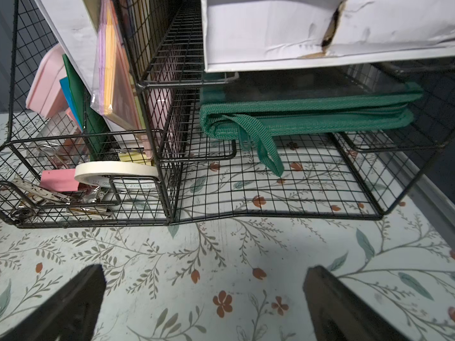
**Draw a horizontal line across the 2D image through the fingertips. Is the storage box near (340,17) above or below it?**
above

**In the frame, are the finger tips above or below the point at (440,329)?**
above

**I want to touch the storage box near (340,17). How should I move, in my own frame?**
right: 7.7 cm, then up: 9.9 cm, then forward: 8.4 cm

